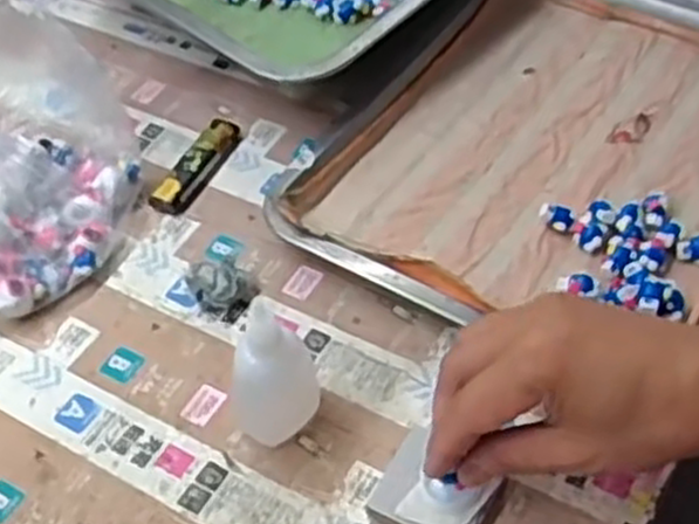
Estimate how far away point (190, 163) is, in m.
0.556
